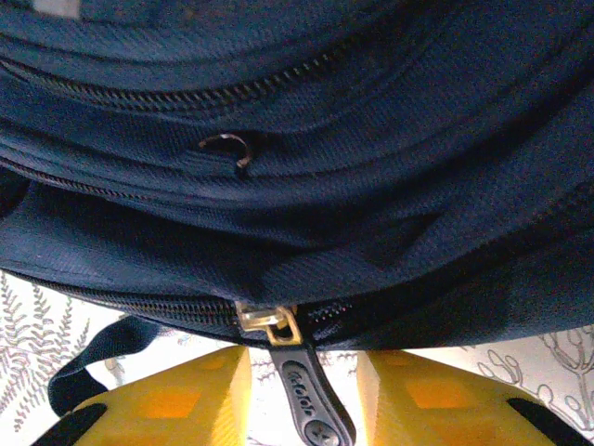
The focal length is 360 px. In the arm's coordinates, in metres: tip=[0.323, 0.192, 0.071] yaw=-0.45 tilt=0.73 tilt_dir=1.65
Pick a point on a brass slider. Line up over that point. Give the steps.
Brass slider: pixel (267, 321)
Spot straight below the gripper: (304, 361)
Offset right in the image ≈ 0.001 m
Offset up in the image ≈ 0.012 m
Image right, in the arm's axes = (cos(yaw), sin(yaw)) = (cos(-0.45), sin(-0.45)) = (0.900, -0.435)
Image up, in the arm's axes = (-sin(yaw), cos(yaw)) = (0.435, 0.900)
Move = offset right × image right + offset up × image up = 0.001 × (0.900, -0.435) + 0.012 × (0.435, 0.900) = (0.006, 0.010) m
Target = tip + move = (0.323, 0.192) + (0.006, 0.010) = (0.329, 0.202) m
Distance to move = √(0.006² + 0.010²) = 0.012 m
Already lined up (within 0.02 m)? 0.012 < 0.02, so yes
